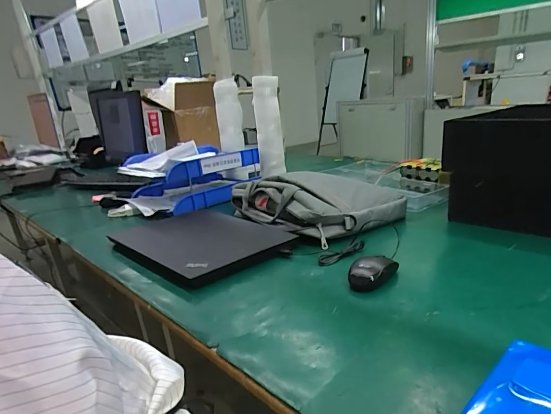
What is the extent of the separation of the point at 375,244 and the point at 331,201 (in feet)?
0.488

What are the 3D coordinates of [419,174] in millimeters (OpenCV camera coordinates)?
(459, -99, 1154)

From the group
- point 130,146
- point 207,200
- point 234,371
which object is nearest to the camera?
point 234,371

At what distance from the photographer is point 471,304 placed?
0.502 meters

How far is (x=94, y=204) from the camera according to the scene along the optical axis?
4.447 ft

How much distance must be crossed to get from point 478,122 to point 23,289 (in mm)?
820

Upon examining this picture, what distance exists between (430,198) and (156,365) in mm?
912

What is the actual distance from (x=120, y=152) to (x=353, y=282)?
128.3 cm

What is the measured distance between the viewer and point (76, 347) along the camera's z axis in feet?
0.602

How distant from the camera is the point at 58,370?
17.1 centimetres

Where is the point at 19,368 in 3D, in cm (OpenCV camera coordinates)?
(-10.4, 6.8, 16.3)

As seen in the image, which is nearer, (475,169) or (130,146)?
(475,169)

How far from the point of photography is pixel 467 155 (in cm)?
80.5

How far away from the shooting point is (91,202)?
136.5 centimetres

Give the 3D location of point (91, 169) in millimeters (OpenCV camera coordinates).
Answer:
(-933, -176, 2115)

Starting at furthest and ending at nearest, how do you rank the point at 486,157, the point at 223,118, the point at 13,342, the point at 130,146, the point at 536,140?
the point at 130,146
the point at 223,118
the point at 486,157
the point at 536,140
the point at 13,342

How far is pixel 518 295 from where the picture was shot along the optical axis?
50.4cm

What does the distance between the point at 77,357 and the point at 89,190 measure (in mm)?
1463

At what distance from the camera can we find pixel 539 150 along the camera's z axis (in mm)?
685

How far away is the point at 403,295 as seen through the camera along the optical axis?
57.0 cm

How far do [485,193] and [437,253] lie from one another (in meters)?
0.210

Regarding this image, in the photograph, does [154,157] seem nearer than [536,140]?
No

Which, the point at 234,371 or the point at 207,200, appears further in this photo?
the point at 207,200
